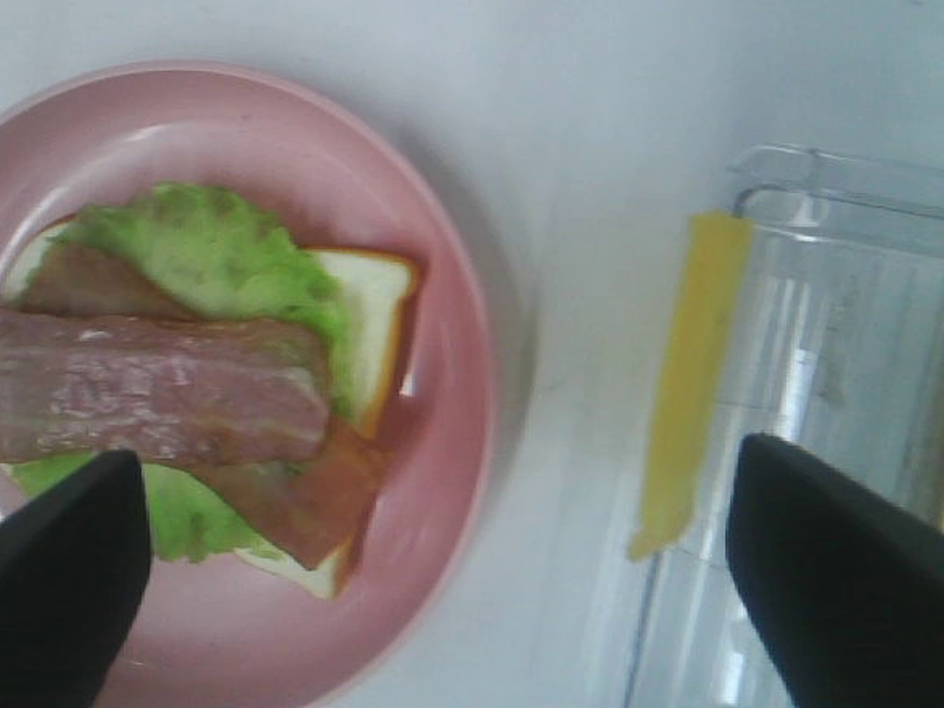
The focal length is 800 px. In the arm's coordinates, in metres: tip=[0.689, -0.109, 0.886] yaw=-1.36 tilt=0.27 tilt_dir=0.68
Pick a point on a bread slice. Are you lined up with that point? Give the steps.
Bread slice: at (377, 282)
Going straight down, the gripper lands at: (470, 344)
Offset right in the picture ≈ -0.029 m
Offset up in the picture ≈ 0.017 m
Picture right, in the arm's axes = (cos(yaw), sin(yaw)) = (cos(-1.36), sin(-1.36)) = (0.209, -0.978)
Picture up, in the arm's axes = (-sin(yaw), cos(yaw)) = (0.978, 0.209)
Move = offset right * picture right + offset up * picture up = -0.029 * (0.209, -0.978) + 0.017 * (0.978, 0.209) = (0.011, 0.032) m
New position = tip + move = (0.689, -0.109) + (0.011, 0.032) = (0.700, -0.077) m
Length of the move = sqrt(0.011^2 + 0.032^2) = 0.034 m
Lined up (within 0.02 m)? 0.034 >= 0.02, so no
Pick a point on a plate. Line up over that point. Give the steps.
Plate: at (227, 634)
Going straight down, the gripper lands at: (470, 344)
Offset right in the picture ≈ -0.080 m
Offset up in the picture ≈ -0.102 m
Picture right, in the arm's axes = (cos(yaw), sin(yaw)) = (cos(-1.36), sin(-1.36)) = (0.209, -0.978)
Picture up, in the arm's axes = (-sin(yaw), cos(yaw)) = (0.978, 0.209)
Move = offset right * picture right + offset up * picture up = -0.080 * (0.209, -0.978) + (-0.102) * (0.978, 0.209) = (-0.116, 0.057) m
New position = tip + move = (0.689, -0.109) + (-0.116, 0.057) = (0.573, -0.052) m
Length of the move = sqrt((-0.116)^2 + 0.057^2) = 0.129 m
Already lined up (within 0.02 m)? 0.129 >= 0.02, so no
